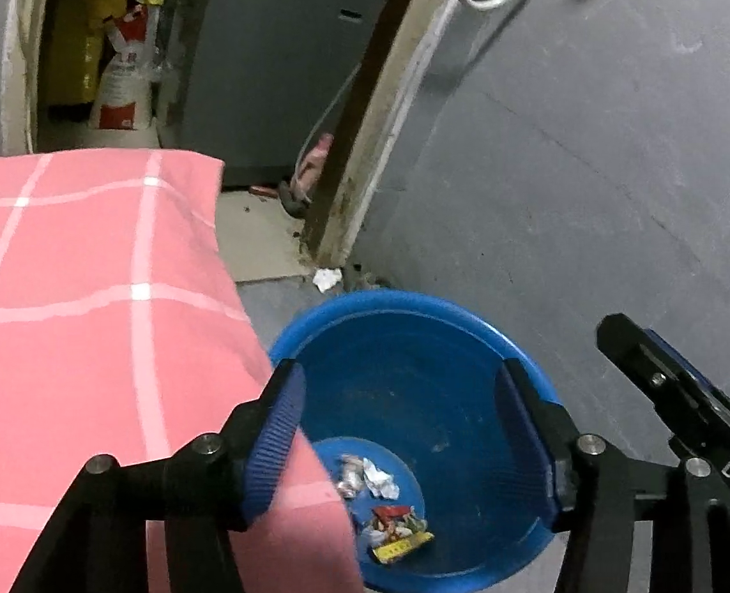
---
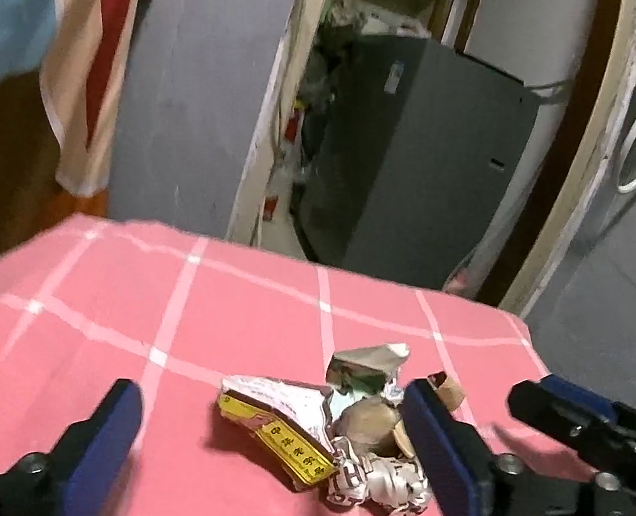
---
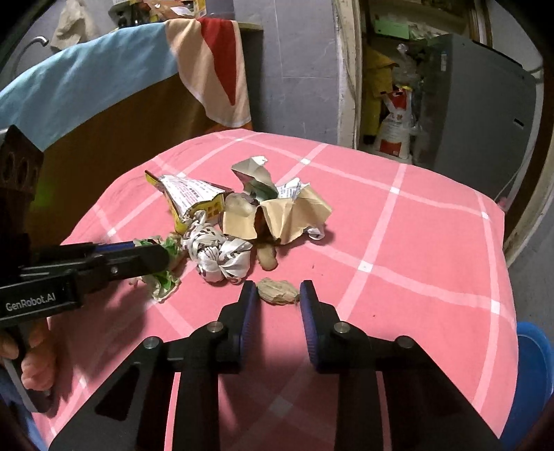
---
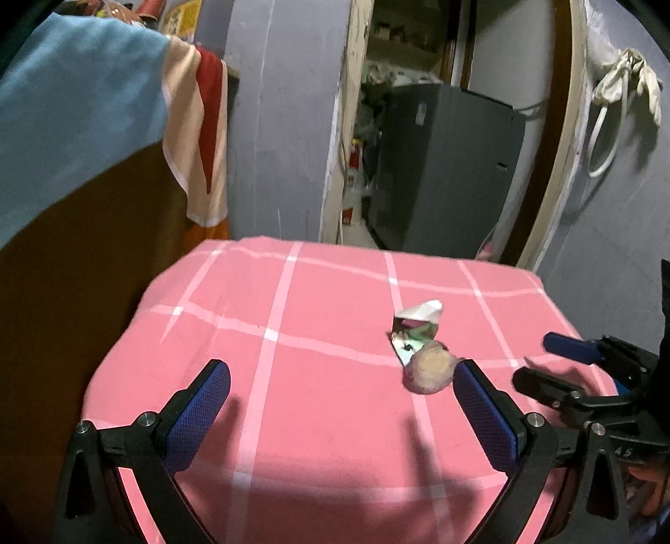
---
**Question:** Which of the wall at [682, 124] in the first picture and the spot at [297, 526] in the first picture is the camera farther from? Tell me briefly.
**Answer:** My answer is the wall at [682, 124] in the first picture.

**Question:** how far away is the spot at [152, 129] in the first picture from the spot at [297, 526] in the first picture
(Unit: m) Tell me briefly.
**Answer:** That's roughly 1.539 meters.

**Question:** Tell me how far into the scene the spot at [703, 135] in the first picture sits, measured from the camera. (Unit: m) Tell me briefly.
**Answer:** 0.357 meters or so.

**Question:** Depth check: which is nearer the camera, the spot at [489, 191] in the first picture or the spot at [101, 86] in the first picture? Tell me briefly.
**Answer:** Looks like the spot at [489, 191] in the first picture.

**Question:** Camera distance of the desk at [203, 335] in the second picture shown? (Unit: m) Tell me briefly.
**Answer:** About 0.212 meters.

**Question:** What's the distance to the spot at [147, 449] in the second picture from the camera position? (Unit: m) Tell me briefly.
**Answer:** Approximately 0.138 meters.

